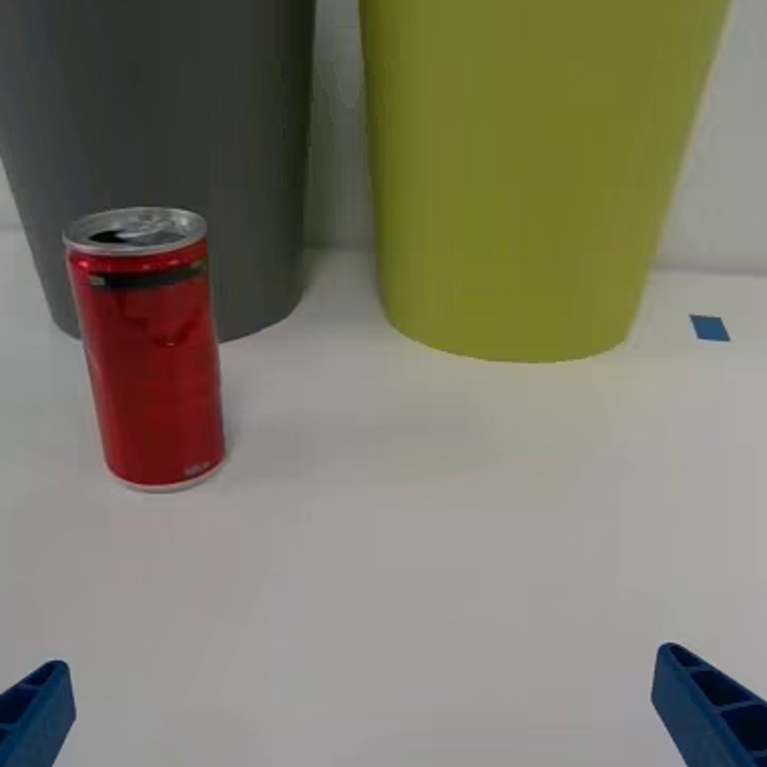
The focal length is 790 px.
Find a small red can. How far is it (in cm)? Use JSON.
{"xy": [145, 310], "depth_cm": 28.2}
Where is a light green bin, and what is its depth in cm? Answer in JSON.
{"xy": [537, 73], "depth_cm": 34.8}
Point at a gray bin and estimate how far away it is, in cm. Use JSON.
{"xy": [95, 29], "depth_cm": 34.5}
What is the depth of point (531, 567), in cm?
29.3
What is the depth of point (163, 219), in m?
0.305
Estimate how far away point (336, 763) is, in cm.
22.1
